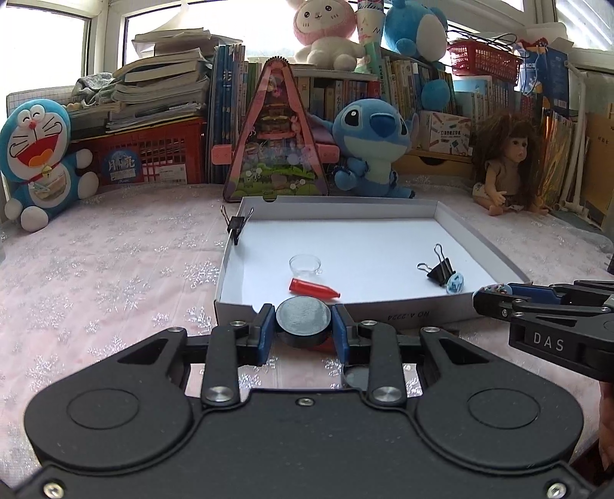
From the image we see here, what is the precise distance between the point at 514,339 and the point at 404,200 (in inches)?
12.47

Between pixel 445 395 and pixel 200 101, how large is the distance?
0.56 metres

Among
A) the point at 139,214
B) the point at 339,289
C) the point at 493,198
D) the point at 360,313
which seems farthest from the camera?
the point at 493,198

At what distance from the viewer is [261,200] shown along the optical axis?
391 mm

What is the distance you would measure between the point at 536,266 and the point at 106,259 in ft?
1.88

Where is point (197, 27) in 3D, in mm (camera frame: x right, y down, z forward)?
(-228, -453, 444)

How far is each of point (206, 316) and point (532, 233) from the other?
1.825 ft

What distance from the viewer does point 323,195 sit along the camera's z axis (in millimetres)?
500

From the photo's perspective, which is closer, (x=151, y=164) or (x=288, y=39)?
(x=151, y=164)

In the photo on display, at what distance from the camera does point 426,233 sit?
1.240 feet

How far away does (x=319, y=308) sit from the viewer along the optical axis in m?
0.14

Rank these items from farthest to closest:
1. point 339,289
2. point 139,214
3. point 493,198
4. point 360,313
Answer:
point 493,198, point 139,214, point 339,289, point 360,313

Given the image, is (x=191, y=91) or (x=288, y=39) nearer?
(x=191, y=91)

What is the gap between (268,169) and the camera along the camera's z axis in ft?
1.56

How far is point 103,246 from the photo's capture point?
312 mm

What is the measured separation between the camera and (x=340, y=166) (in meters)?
0.51

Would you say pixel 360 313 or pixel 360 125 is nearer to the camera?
pixel 360 313

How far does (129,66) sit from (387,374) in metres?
0.62

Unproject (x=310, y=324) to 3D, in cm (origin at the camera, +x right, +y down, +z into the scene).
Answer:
(0.2, 3.8, 12.9)

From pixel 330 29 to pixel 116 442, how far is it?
73.7 centimetres

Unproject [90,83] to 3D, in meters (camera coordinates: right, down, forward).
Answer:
(-0.505, -0.374, 0.448)

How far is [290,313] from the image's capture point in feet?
0.44

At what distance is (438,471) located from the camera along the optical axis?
3.5 centimetres
